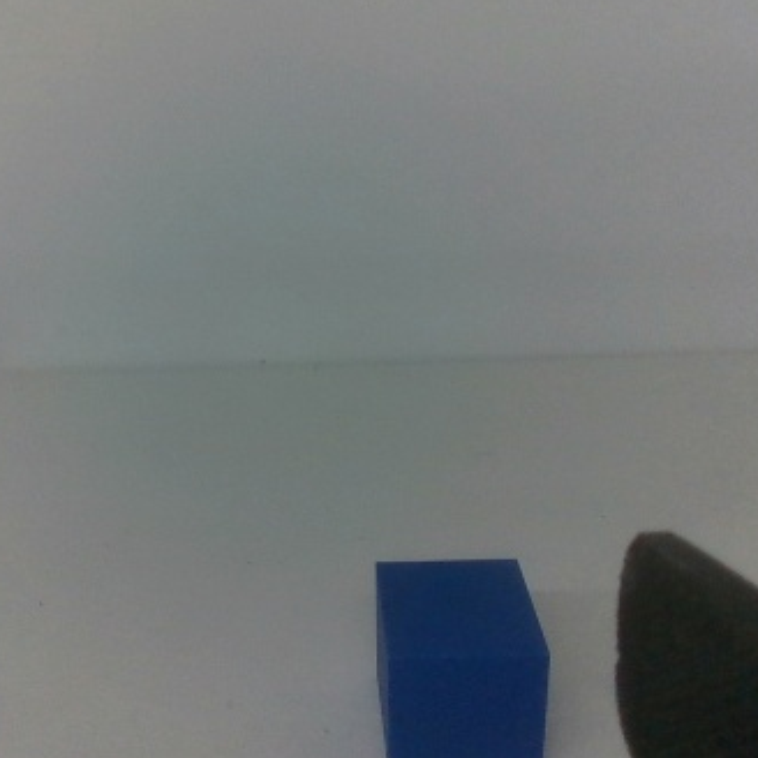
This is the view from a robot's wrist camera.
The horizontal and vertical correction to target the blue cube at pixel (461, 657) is 0.055 m to the right and 0.127 m down.
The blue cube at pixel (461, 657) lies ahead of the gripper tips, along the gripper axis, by 0.162 m.
